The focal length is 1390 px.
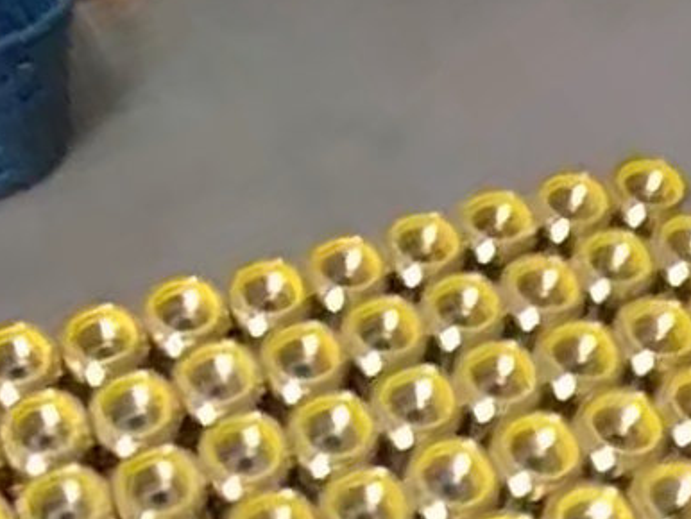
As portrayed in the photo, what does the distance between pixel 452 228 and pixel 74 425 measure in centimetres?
16.4

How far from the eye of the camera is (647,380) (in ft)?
1.681

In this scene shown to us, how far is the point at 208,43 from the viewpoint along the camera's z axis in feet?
2.262

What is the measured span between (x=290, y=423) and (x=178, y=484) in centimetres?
4.5

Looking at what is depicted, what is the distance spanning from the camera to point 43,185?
2.014 ft

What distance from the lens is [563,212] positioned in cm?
55.3

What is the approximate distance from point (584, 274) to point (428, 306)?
0.199 ft

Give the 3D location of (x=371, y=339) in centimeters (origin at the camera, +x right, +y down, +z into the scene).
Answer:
(0.9, 2.9, 51.0)

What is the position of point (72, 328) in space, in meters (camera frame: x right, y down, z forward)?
(-0.098, 0.025, 0.495)

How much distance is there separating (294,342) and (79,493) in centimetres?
9.6

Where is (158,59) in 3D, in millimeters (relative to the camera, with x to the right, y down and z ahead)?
(-93, -99, 686)

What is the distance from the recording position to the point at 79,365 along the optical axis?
0.487 m

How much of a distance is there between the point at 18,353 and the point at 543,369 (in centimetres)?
18.8

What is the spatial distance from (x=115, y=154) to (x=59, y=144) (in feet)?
0.087

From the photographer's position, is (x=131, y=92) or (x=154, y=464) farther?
(x=131, y=92)

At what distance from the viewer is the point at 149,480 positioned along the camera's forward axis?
46.4 cm

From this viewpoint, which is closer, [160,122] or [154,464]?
[154,464]

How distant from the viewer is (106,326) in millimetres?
504

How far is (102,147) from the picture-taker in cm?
63.0

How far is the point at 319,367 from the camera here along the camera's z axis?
50.1 centimetres
